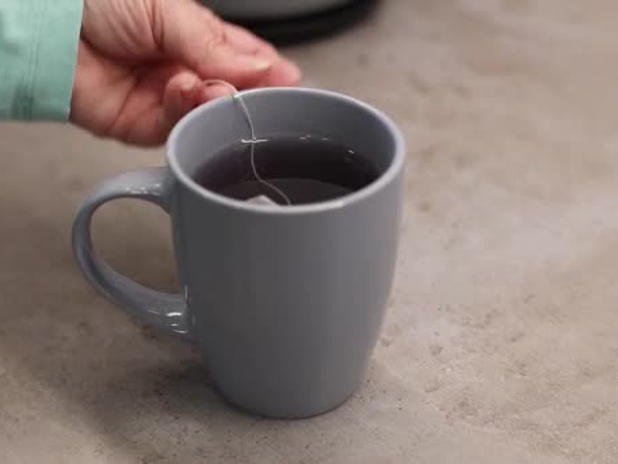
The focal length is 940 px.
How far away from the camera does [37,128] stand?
27.7 inches

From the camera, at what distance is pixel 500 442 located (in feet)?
1.51

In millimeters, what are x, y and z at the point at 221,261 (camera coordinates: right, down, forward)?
(-39, 13, 415)

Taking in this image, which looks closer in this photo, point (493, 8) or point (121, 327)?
point (121, 327)

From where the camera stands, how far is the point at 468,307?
54 cm

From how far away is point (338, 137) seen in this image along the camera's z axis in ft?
1.56

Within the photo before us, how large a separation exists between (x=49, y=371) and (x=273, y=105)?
7.3 inches

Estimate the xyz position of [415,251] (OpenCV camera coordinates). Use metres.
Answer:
(0.07, 0.01, 0.59)

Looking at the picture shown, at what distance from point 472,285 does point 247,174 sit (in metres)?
0.17

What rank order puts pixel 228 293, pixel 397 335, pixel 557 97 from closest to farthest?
pixel 228 293 < pixel 397 335 < pixel 557 97

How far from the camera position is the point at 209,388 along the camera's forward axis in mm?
495

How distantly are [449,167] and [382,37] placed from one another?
205mm

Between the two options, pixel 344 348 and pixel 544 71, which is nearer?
pixel 344 348

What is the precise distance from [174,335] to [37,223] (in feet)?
0.57

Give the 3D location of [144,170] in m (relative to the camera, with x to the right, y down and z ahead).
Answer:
(-0.08, -0.03, 0.45)

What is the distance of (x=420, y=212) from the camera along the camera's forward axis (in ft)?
2.04

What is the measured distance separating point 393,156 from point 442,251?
167 millimetres

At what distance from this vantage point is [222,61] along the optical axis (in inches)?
21.2

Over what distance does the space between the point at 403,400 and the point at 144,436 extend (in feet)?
0.44

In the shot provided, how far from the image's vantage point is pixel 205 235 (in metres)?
0.41

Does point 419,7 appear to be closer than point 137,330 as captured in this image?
No

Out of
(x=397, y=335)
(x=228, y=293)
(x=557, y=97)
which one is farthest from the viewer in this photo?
(x=557, y=97)

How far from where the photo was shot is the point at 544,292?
555mm
